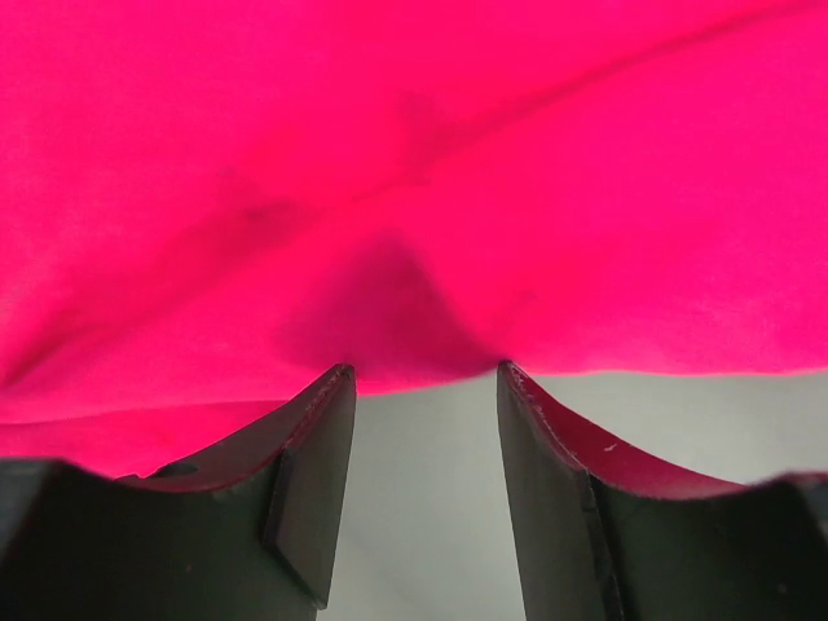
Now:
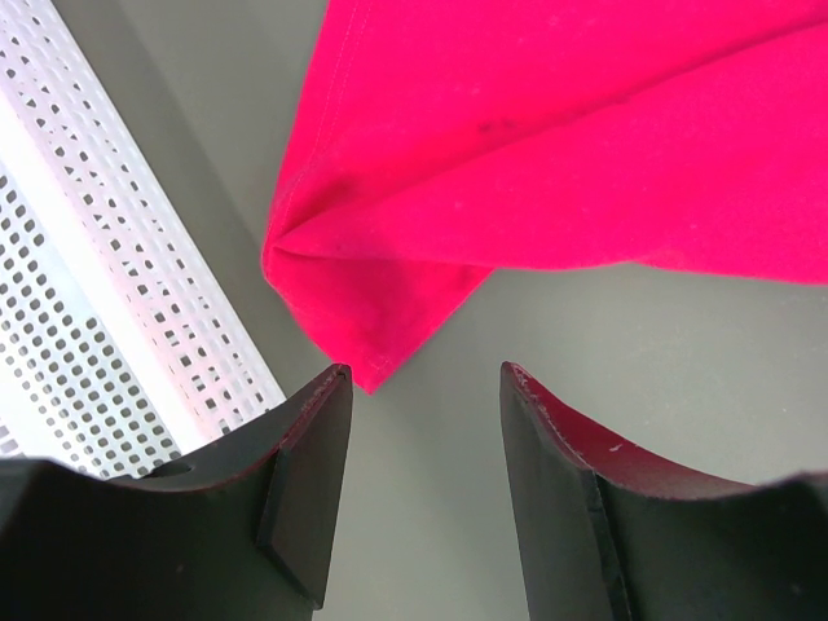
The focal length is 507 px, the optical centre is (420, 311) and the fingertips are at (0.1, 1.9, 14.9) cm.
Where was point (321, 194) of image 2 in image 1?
[45, 328]
